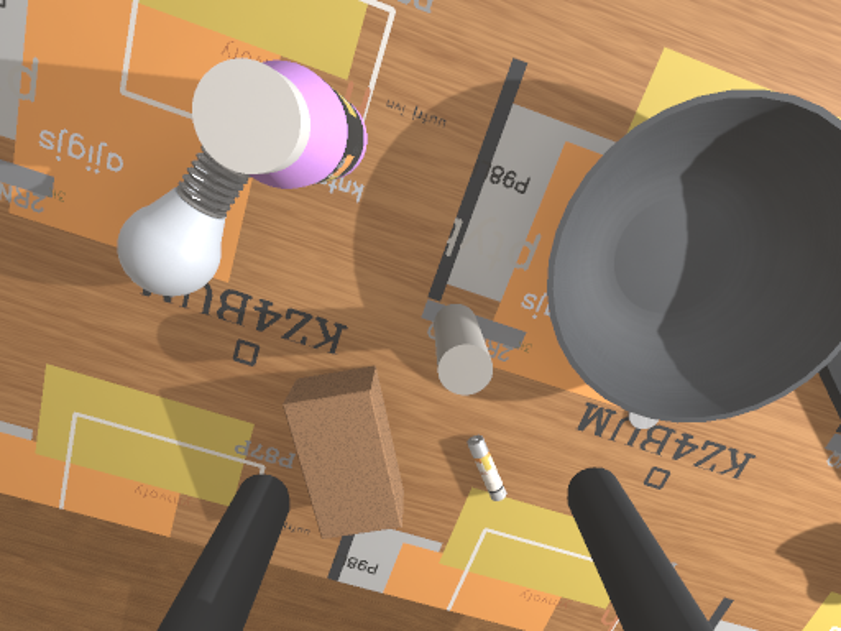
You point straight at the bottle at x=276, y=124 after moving 4.2 cm to the left and 9.9 cm up.
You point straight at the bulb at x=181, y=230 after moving 11.4 cm to the left and 6.0 cm up.
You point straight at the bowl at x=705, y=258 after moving 15.4 cm to the right and 4.1 cm up.
